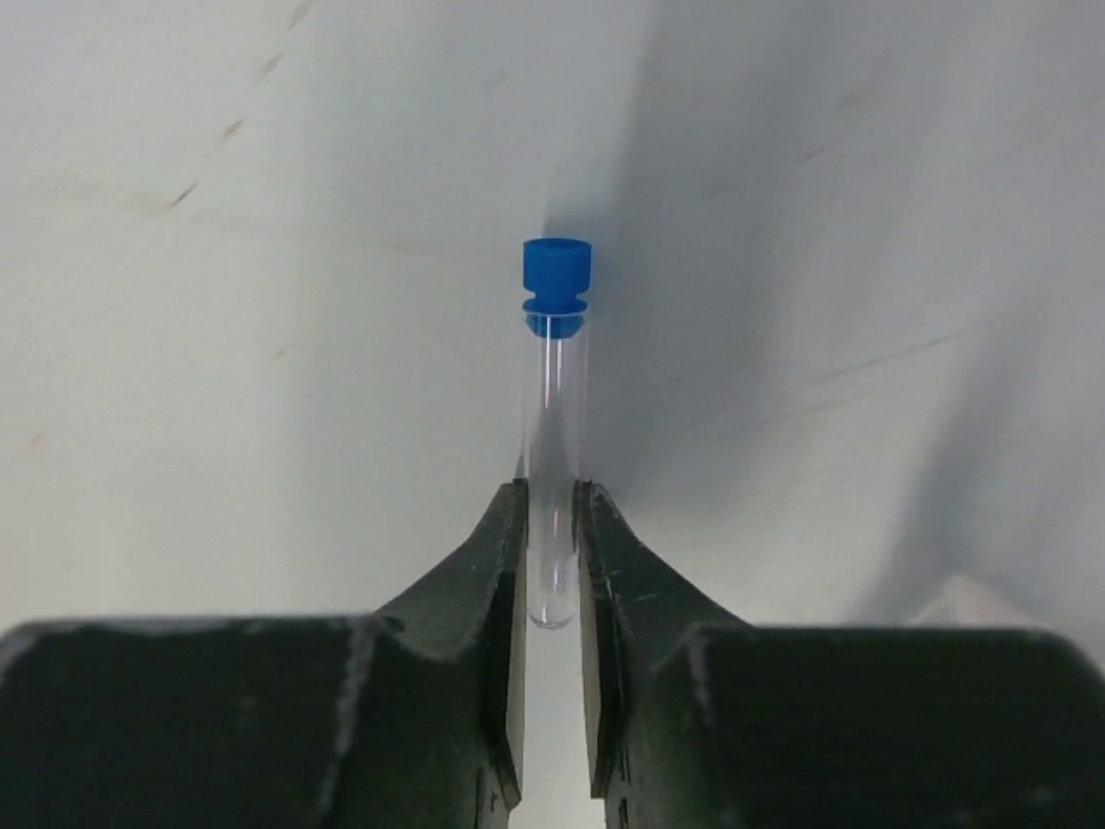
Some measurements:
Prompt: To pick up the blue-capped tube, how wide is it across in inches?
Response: 0.5 inches.

